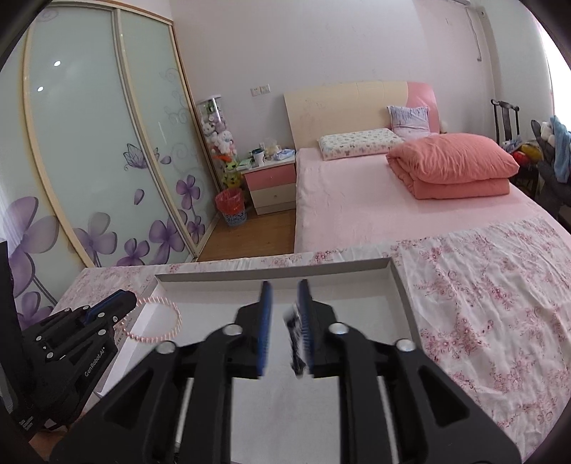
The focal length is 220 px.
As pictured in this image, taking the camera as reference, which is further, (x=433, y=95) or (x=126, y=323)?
(x=433, y=95)

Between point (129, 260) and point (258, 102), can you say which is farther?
point (258, 102)

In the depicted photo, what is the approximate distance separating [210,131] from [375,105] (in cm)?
151.5

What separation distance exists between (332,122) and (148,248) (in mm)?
1776

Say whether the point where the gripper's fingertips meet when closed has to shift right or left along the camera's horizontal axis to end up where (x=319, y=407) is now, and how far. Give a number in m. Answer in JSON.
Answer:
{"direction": "right", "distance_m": 0.027}

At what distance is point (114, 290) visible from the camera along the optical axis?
33.1 cm

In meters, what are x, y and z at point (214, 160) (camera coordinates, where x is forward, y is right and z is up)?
(2.007, -0.693, 0.699)

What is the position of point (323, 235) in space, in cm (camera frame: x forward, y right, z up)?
(85.8, 14.8, -1.6)

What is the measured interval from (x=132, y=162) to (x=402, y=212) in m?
1.532

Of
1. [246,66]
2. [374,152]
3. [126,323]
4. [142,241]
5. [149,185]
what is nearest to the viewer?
[126,323]

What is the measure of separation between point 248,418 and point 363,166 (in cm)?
143.1

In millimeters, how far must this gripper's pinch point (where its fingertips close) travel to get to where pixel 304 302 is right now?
35

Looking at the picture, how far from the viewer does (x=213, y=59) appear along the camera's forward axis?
1.532 metres

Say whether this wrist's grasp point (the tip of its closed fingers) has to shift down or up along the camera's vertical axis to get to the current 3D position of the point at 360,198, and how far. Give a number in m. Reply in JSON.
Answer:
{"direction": "up", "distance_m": 0.200}

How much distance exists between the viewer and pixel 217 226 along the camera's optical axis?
205.9 cm

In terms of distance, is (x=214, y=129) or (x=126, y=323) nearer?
(x=126, y=323)

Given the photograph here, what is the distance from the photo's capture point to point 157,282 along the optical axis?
0.286 meters

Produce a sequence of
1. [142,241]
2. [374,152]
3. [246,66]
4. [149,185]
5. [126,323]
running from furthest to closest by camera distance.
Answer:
[246,66]
[374,152]
[149,185]
[142,241]
[126,323]

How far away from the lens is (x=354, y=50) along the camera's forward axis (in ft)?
4.664

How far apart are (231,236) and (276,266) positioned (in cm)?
160.5

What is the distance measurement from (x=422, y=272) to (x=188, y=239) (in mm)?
1658

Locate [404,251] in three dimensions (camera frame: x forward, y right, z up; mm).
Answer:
(268, 161, -27)

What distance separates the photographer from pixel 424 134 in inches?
59.20

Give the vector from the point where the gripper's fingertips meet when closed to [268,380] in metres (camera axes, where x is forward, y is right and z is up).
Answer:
(0.041, -0.017, -0.101)

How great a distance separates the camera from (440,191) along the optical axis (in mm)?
830

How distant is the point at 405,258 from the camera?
0.847ft

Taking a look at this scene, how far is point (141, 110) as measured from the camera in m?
1.107
